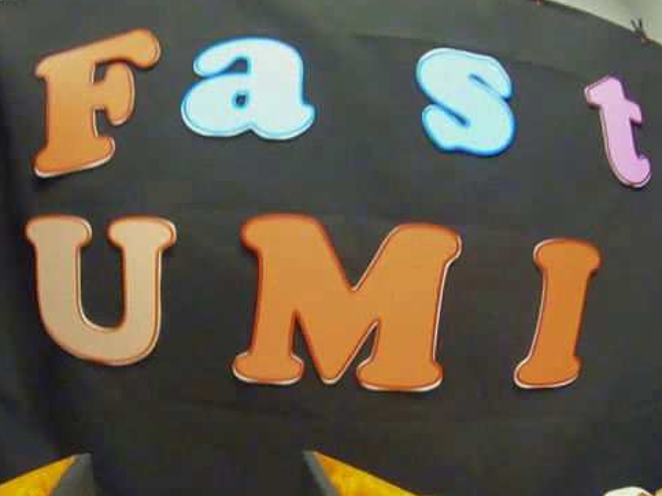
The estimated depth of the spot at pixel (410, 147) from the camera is 73.5 cm.
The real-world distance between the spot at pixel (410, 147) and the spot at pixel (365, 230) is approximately 18.4 cm.
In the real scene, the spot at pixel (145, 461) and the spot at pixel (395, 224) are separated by 68.3 cm, point to point.
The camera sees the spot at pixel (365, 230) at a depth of 72.3 cm.
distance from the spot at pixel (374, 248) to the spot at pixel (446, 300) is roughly 15.7 cm
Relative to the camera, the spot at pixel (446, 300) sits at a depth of 72.3 cm.
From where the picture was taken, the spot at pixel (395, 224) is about 72.6 cm away.
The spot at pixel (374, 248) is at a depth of 72.2 cm.
